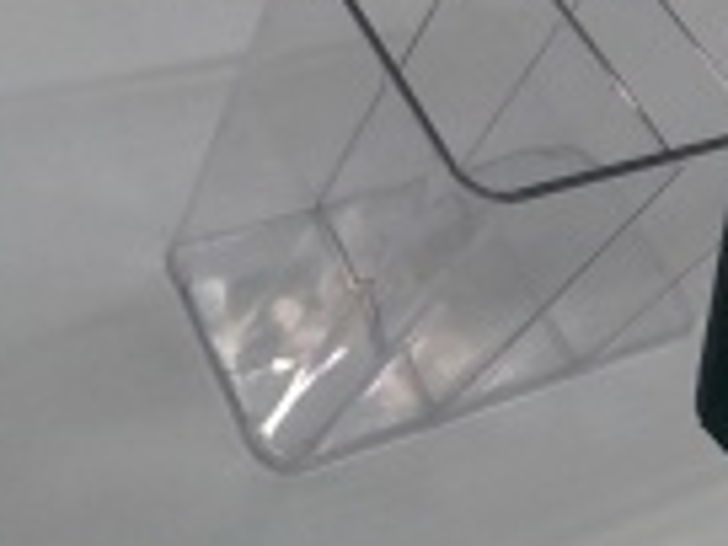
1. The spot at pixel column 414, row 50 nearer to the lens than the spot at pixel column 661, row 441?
yes
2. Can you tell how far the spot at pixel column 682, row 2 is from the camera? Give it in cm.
About 25.3 centimeters from the camera.
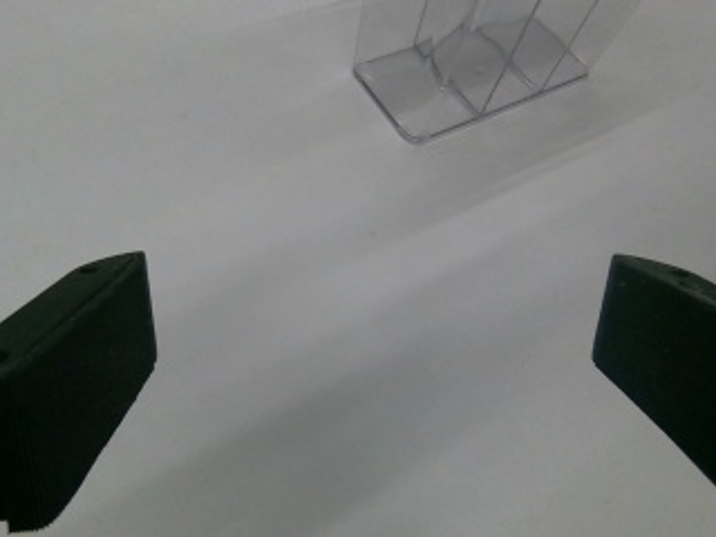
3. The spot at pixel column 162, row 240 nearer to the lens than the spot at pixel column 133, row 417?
no
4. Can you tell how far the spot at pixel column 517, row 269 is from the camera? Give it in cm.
About 21.1 centimeters from the camera.
